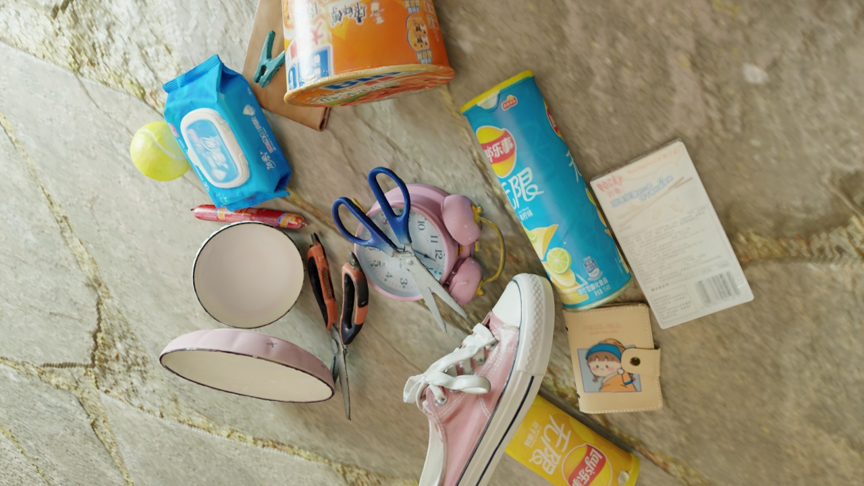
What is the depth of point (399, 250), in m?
0.579
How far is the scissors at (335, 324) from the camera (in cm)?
67.4
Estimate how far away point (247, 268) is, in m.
0.650
